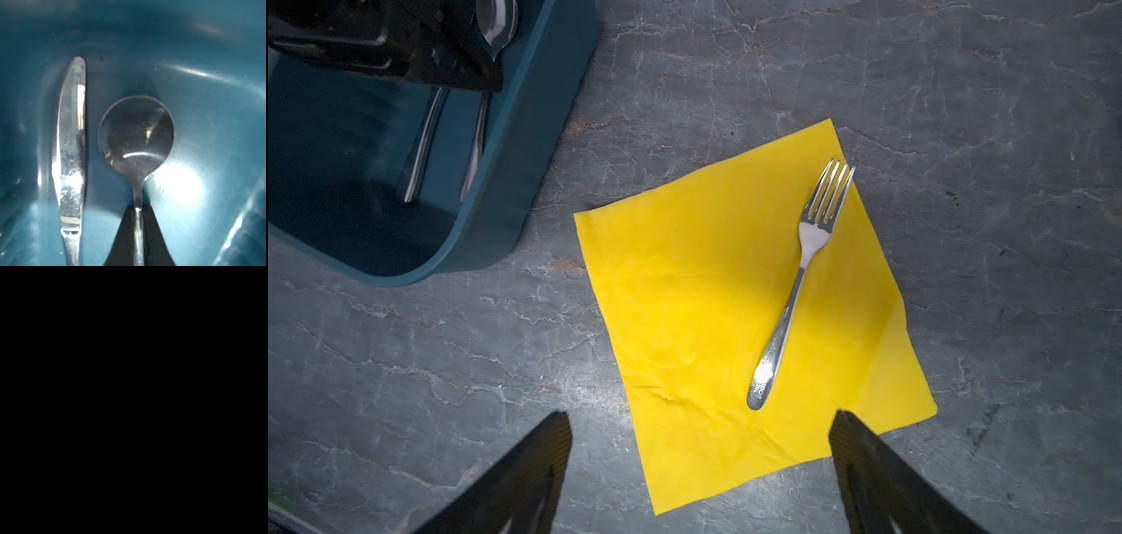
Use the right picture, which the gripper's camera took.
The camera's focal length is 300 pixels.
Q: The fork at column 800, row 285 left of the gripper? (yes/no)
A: No
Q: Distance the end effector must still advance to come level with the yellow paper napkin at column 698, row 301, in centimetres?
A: 11.6
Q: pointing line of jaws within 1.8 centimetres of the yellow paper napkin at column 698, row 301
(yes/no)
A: No
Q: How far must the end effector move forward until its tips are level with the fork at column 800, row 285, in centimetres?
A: 11.3
